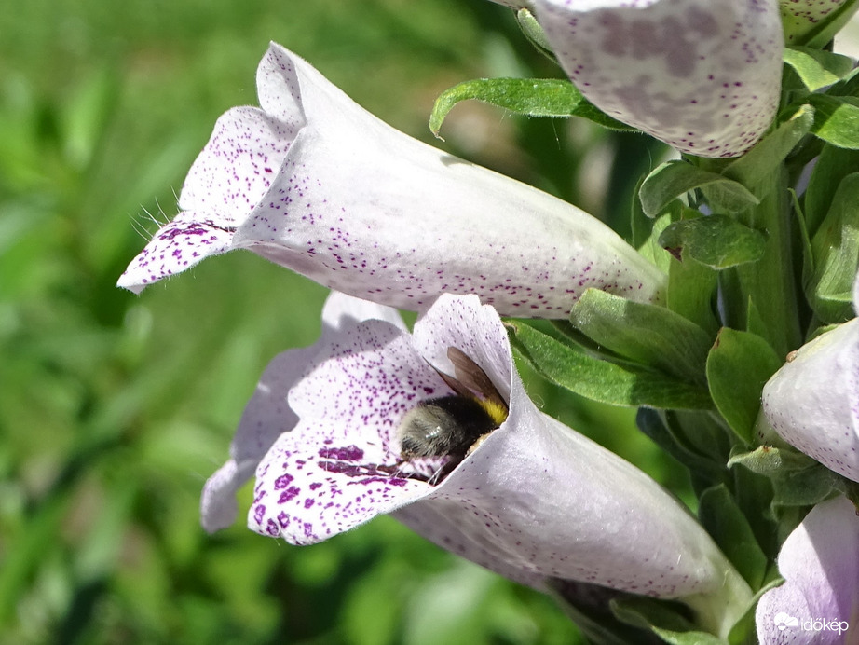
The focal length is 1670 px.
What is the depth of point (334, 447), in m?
0.168
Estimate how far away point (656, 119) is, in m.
0.143
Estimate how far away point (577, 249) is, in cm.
16.3
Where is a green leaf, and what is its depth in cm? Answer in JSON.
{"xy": [604, 376], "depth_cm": 16.2}
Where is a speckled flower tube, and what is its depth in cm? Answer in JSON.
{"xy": [380, 212], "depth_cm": 15.8}
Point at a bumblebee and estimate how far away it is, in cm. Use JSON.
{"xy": [454, 415], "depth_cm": 17.0}
